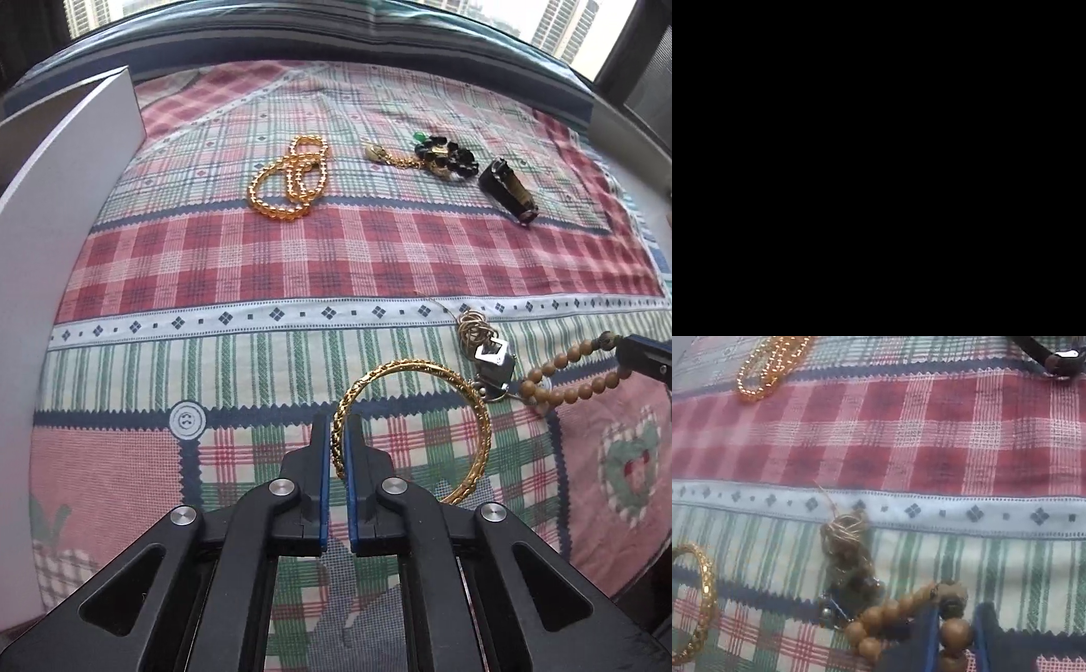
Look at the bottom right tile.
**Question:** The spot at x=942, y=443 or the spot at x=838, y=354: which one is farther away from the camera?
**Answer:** spot at x=838, y=354

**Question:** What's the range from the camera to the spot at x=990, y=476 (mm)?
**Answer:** 195

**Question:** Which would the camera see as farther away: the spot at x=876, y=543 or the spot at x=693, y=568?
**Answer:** spot at x=693, y=568

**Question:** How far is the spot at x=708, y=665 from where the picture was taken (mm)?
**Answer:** 214

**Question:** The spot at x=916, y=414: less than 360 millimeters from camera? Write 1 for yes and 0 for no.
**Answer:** 1

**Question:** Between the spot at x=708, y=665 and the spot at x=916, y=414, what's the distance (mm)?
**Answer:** 203

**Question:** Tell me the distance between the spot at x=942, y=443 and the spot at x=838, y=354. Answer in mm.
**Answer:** 121

